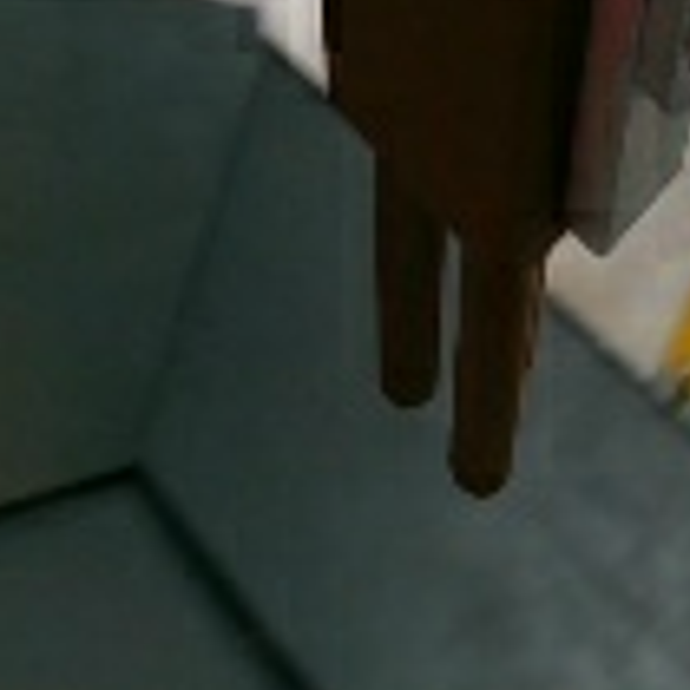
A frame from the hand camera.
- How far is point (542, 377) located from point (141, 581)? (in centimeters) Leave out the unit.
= 21.9
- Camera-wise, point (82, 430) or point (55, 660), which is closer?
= point (55, 660)
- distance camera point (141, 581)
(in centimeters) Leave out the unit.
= 52.0
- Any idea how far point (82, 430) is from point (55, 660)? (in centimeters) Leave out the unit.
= 10.5
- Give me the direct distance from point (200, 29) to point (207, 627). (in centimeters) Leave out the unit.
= 27.3
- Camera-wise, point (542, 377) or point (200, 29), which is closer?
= point (542, 377)
